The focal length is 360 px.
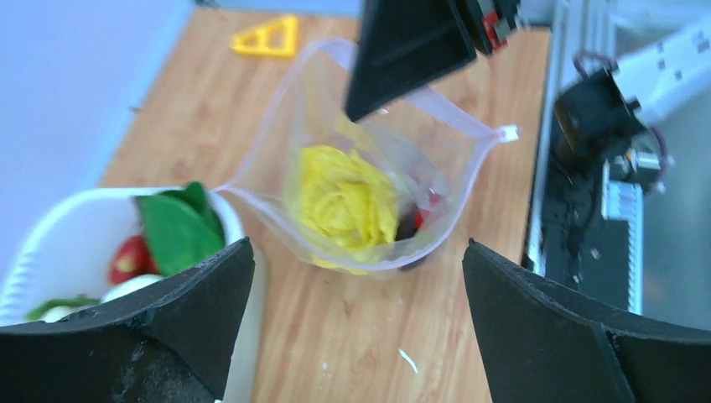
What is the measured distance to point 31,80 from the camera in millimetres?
535

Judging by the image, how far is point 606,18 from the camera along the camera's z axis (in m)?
0.582

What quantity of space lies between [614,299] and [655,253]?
0.081 m

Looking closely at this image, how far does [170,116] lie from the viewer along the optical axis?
26.26 inches

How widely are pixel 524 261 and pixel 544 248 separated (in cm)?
3.1

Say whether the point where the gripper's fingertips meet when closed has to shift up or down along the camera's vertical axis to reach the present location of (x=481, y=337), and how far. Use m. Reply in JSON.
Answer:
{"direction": "down", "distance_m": 0.029}

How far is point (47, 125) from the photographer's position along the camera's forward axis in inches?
22.26

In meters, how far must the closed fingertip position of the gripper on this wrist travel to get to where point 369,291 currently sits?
0.352

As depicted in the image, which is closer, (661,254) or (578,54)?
(661,254)

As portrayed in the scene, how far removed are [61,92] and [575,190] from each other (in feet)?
2.594

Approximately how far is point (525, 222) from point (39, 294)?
0.615 meters

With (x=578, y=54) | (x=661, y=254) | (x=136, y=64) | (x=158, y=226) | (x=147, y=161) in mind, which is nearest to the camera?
(x=158, y=226)

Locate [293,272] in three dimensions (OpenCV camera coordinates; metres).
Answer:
(-0.097, 0.096, 0.515)

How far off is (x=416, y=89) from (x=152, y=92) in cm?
67.2

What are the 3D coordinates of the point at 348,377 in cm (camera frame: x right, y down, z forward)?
(-1.7, 21.6, 45.2)

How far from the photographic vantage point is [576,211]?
47.0 cm

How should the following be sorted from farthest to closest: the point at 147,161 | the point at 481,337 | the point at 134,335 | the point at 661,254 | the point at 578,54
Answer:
the point at 147,161
the point at 578,54
the point at 661,254
the point at 481,337
the point at 134,335

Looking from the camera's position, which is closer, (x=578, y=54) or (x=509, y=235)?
(x=509, y=235)

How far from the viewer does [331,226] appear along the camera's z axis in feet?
1.237

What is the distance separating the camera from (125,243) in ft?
1.445

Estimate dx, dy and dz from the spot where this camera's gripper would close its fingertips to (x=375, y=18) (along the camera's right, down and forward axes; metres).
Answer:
(0.008, -0.115, 0.039)

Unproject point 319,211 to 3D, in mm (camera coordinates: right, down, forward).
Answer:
(-44, 7, 377)

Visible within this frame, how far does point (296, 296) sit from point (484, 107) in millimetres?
399

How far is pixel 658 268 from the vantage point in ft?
1.428

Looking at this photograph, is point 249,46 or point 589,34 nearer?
point 589,34

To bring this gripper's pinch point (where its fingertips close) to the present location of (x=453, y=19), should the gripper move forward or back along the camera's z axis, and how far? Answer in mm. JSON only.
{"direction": "forward", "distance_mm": 40}

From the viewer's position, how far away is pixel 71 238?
1.495 ft
